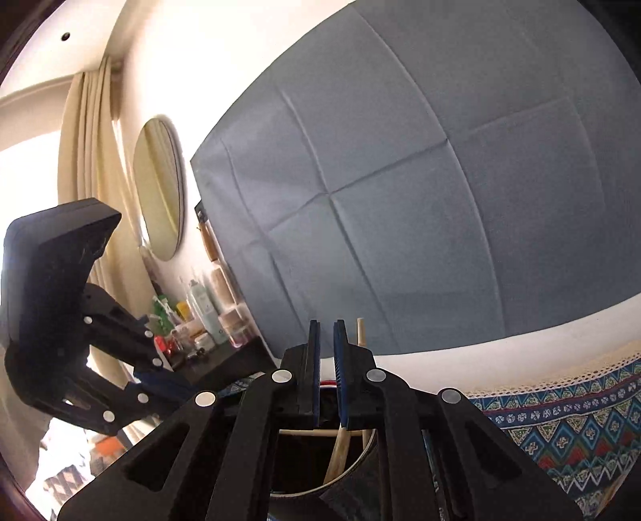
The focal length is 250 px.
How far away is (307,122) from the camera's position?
0.36 m

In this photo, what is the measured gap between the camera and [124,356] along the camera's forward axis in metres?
0.12

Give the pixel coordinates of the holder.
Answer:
(361,473)

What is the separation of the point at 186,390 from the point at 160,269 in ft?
3.55

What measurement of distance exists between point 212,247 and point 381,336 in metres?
0.49

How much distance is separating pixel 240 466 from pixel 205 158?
672 mm

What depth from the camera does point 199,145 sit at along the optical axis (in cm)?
55.2

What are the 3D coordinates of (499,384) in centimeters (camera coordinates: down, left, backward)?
(20.8, -31.7, -31.2)

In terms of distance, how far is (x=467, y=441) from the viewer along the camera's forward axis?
0.04 metres

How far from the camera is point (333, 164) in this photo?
36.7 cm

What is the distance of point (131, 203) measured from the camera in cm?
99.4

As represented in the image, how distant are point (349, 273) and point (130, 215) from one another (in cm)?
120.5

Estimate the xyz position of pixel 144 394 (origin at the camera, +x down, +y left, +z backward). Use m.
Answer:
(0.077, 0.107, -0.106)

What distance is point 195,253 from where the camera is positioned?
2.371 feet

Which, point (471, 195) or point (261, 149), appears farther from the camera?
point (261, 149)

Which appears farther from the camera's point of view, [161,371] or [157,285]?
[157,285]

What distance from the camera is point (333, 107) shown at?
1.081 feet

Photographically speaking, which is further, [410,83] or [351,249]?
[351,249]
